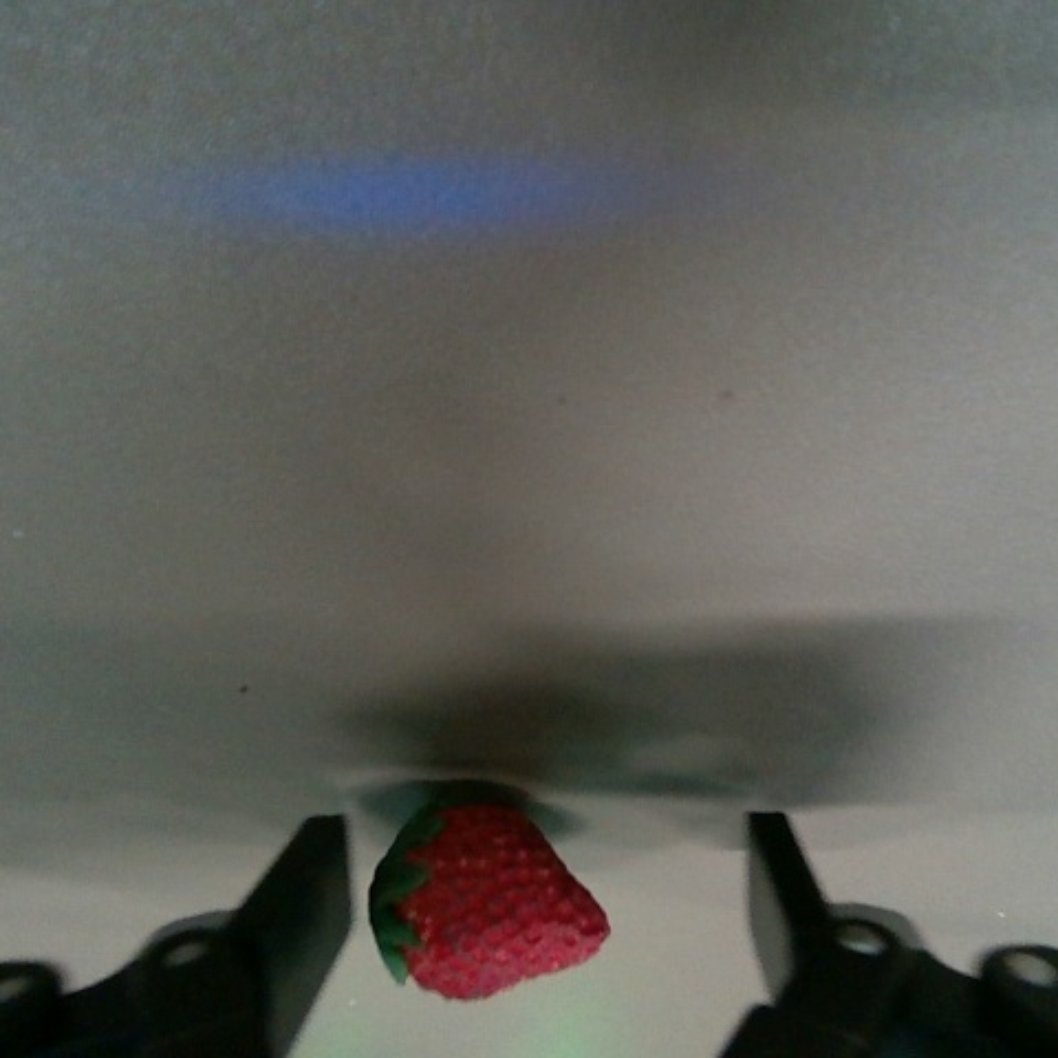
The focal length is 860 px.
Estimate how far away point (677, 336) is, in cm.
9.6
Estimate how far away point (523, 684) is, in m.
0.14
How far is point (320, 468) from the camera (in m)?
0.11
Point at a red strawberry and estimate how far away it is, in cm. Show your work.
Position in the image: (479, 909)
Endpoints: (445, 799), (511, 984)
Span in pixels = √((511 - 445)² + (984 - 799)²) = 196 px
Physical span ≈ 3.2 cm
Distance from the camera = focal length · physical span / span in pixels = 860 · 3.2 / 196 = 14.0 cm
